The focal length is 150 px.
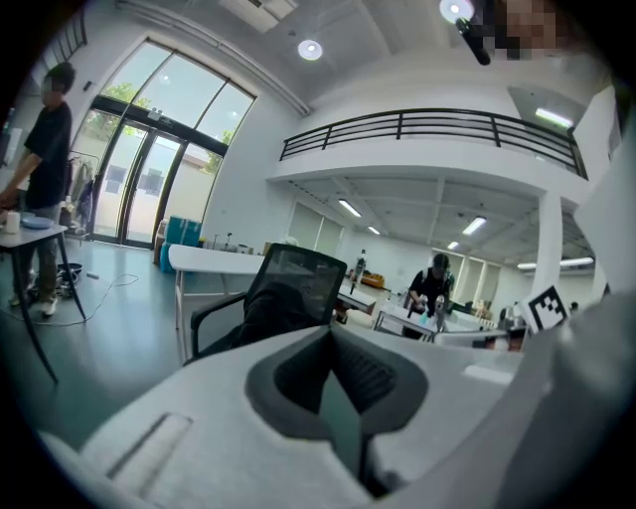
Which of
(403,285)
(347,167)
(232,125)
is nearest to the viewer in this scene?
(347,167)

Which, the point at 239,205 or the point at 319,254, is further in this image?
the point at 239,205

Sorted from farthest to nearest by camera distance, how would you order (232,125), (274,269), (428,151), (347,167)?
(232,125), (347,167), (428,151), (274,269)

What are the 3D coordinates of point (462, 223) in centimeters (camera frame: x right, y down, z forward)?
(339.1, -72.9, 289.3)

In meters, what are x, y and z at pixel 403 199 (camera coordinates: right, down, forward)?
(1.678, -1.135, 2.875)

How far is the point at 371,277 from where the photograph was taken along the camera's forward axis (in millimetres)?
6261

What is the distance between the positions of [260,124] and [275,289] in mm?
4478

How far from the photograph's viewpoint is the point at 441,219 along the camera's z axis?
324.1 centimetres

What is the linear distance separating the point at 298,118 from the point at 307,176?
2.69 meters

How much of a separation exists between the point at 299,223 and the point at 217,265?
14.088 ft

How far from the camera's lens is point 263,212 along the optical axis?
3.84 meters

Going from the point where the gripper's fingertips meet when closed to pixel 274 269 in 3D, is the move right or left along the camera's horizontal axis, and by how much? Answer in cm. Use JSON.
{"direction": "left", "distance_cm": 29.6}

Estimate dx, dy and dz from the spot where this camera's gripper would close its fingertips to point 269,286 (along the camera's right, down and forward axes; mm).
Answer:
(-240, 91, 493)

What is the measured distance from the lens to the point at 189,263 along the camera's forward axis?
648 millimetres

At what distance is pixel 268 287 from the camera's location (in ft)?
1.96

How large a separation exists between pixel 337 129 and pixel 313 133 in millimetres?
813

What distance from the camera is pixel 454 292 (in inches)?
191.91

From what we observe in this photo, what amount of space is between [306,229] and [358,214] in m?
1.91

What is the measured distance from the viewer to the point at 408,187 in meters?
2.60

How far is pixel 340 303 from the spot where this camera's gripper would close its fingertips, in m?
2.26

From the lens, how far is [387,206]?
3.92m

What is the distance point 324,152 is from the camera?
252.5 cm

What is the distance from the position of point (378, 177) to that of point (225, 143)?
357.6 centimetres

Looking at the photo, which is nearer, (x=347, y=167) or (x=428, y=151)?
(x=428, y=151)

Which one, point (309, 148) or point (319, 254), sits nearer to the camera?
point (319, 254)

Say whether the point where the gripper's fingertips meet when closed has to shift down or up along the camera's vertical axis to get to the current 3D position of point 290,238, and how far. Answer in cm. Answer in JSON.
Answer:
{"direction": "up", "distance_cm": 17.1}

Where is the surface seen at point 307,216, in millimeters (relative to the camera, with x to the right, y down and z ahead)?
(-604, -1286, 5162)
